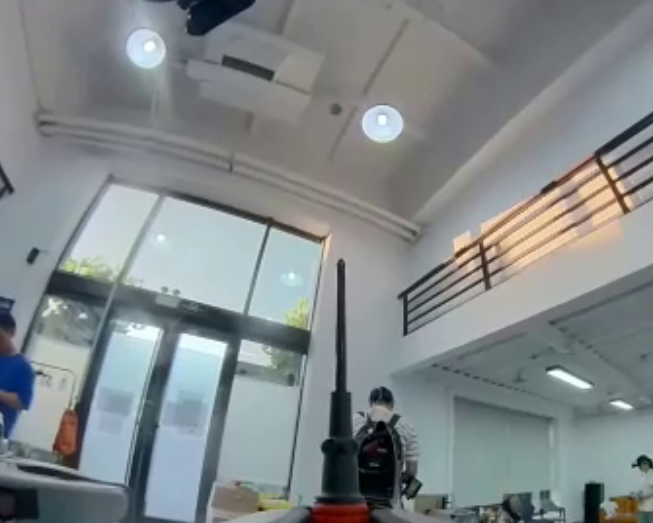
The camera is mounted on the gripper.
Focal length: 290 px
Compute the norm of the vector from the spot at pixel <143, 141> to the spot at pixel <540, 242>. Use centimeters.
522.1 cm
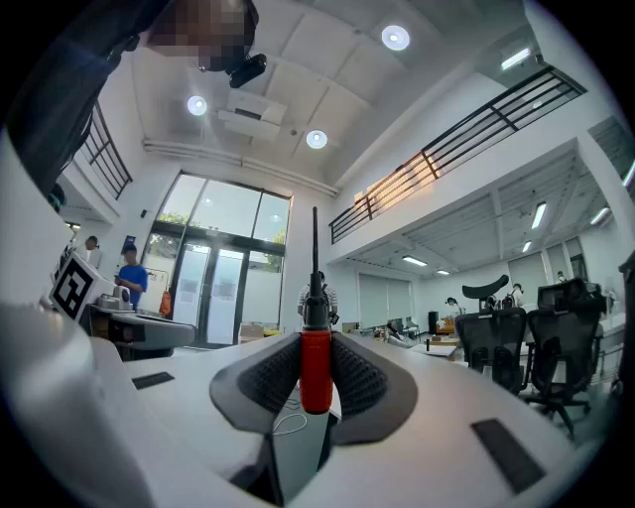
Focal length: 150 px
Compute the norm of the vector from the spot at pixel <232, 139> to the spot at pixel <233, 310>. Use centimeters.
488.2 cm
